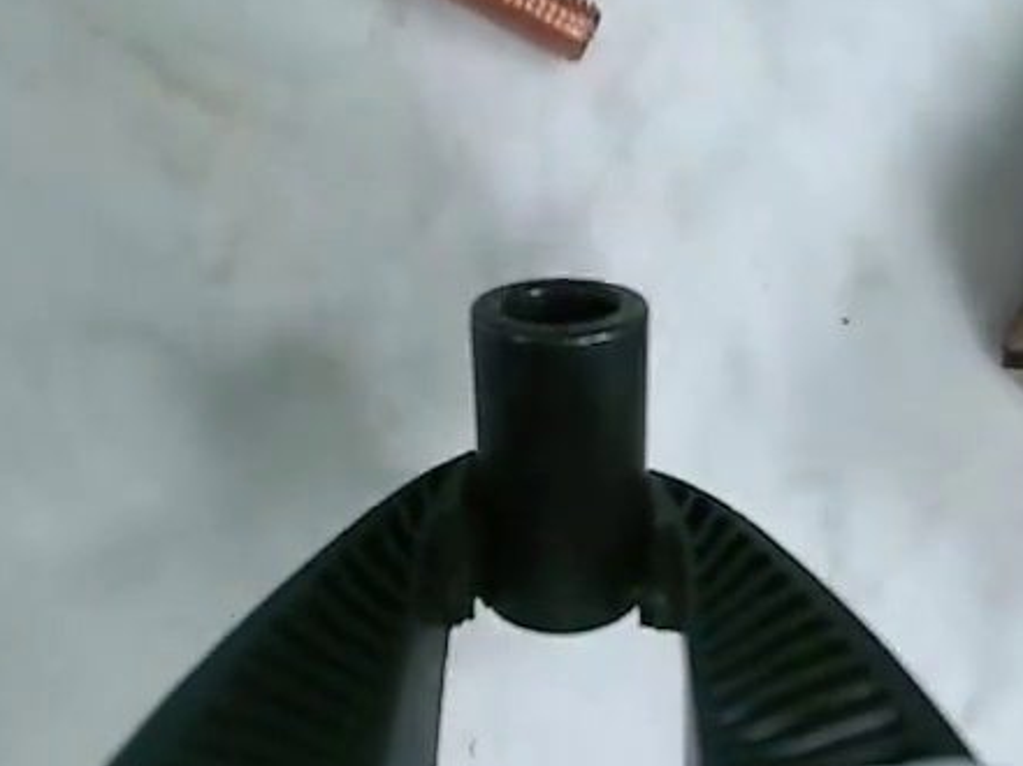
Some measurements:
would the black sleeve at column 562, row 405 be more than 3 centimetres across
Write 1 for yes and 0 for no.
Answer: 0
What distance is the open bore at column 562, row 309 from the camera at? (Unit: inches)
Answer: About 4.9 inches.
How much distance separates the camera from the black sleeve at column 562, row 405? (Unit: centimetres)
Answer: About 11.3 centimetres.
